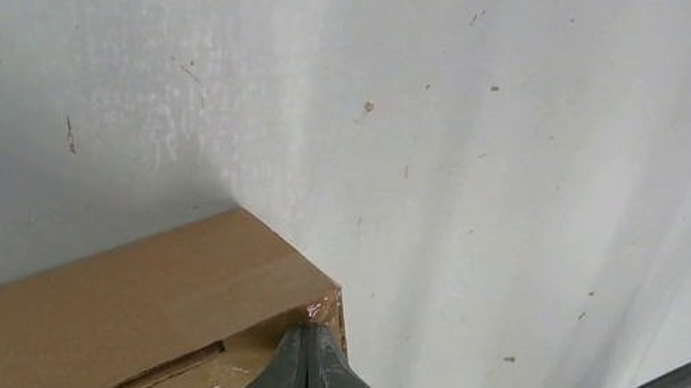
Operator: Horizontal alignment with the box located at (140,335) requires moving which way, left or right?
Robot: left
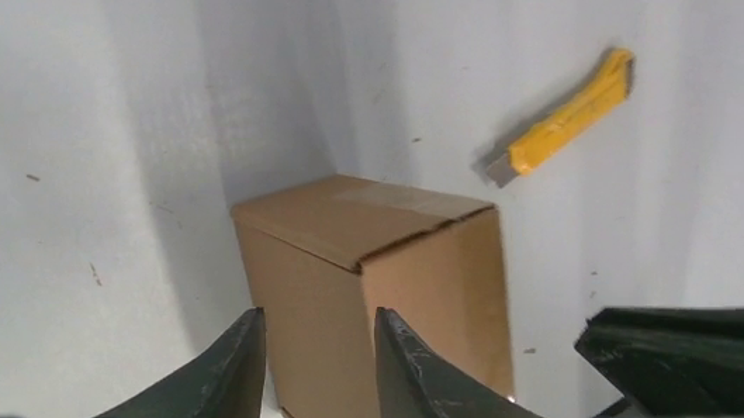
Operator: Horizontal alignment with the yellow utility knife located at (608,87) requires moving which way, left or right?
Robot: right
